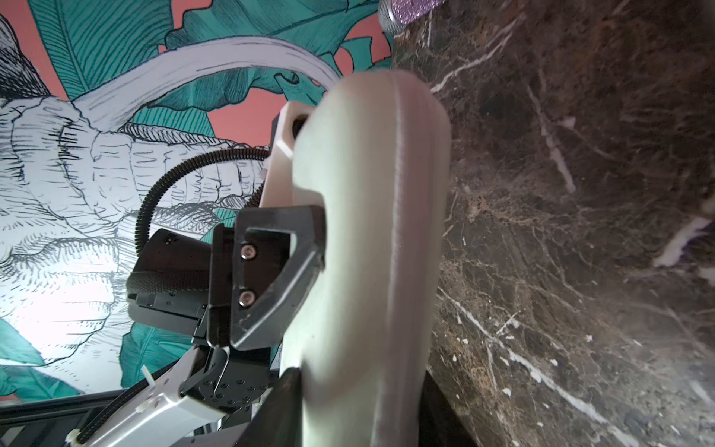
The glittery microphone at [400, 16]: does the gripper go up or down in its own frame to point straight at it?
up
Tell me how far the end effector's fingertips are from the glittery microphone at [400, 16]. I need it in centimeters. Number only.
38.6
